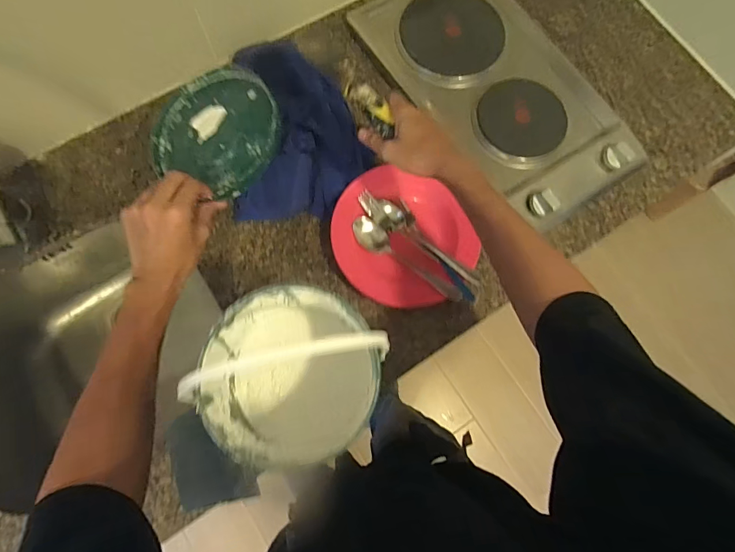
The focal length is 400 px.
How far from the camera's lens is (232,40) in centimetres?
66.0

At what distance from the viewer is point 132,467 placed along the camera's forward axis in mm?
346

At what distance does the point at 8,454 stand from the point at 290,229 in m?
0.531

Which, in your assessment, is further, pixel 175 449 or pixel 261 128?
pixel 175 449

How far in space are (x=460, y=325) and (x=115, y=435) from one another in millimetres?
440

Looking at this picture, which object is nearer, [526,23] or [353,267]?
[353,267]

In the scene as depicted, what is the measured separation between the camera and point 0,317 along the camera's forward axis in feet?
2.099

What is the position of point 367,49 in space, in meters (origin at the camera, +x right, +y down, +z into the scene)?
(0.000, -0.386, 0.677)

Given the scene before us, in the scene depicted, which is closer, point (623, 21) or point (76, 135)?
point (76, 135)

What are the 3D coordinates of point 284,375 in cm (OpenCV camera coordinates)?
(-10.0, 12.1, 48.1)

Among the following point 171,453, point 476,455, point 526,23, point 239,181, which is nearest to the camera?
point 239,181

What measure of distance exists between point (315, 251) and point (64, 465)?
0.380 metres

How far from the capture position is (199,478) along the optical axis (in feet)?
1.714

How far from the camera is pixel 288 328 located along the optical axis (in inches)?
19.30

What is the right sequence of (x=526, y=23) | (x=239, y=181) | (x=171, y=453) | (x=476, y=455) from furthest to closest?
(x=476, y=455) → (x=526, y=23) → (x=171, y=453) → (x=239, y=181)

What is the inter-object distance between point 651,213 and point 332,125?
4.436 ft

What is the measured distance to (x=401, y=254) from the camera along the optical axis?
1.942 feet

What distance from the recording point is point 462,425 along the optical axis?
137.9 centimetres

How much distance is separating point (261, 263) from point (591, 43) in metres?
0.696

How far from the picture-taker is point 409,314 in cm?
58.1

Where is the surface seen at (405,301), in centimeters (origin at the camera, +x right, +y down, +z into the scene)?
(5.4, 3.6, 55.8)

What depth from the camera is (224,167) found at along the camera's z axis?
0.478 meters

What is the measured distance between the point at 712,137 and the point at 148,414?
0.911 meters
